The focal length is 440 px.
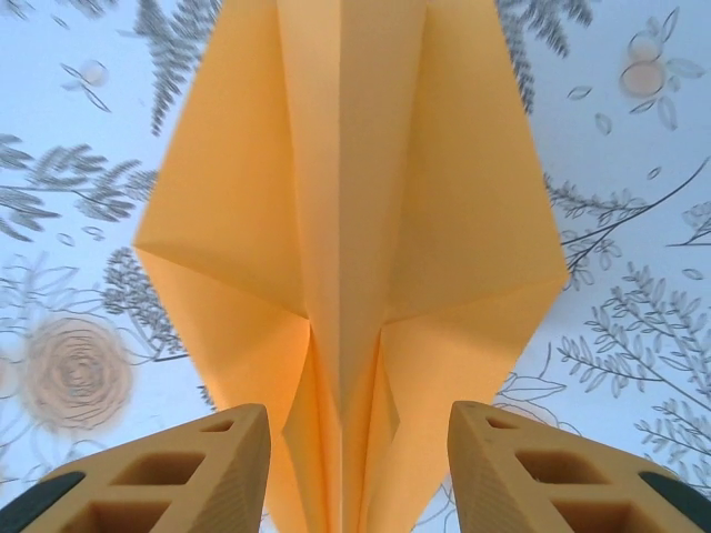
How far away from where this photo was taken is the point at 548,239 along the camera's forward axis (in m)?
0.13

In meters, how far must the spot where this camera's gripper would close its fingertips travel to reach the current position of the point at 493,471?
0.03

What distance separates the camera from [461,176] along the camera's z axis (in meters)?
0.13

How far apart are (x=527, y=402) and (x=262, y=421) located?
91 millimetres

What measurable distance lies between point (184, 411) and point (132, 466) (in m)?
0.09

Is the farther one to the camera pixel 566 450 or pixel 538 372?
pixel 538 372

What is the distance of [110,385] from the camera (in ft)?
0.49

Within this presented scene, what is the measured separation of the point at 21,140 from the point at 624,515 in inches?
7.72

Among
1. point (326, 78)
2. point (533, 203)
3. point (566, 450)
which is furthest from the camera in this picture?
point (533, 203)

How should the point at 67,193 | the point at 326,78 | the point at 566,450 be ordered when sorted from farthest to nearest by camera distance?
the point at 67,193
the point at 326,78
the point at 566,450

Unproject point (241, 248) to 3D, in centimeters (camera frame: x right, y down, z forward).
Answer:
(-3.3, -0.5, 12.6)

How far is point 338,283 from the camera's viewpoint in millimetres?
114

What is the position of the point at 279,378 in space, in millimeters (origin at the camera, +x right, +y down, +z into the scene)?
(-22, 33, 127)

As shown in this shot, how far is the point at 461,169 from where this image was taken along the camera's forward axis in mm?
129

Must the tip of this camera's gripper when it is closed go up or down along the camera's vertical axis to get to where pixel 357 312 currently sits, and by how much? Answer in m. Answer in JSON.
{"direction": "up", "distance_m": 0.021}

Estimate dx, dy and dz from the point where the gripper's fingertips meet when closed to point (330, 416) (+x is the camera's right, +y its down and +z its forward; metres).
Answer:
(-0.008, 0.008, 0.028)

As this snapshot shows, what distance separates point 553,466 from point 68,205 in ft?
0.54

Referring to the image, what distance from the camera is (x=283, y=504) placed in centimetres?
11.8

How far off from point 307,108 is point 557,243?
81 millimetres

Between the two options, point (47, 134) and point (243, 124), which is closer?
point (243, 124)

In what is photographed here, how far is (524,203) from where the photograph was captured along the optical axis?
0.13 metres

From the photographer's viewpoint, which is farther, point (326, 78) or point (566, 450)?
point (326, 78)

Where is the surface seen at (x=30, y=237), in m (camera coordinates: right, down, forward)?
(-0.114, -0.010, 0.152)

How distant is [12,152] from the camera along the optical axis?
0.15m

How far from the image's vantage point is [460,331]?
5.11 inches

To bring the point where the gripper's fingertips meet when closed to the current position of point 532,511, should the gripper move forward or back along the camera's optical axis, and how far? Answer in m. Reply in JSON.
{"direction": "back", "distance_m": 0.038}
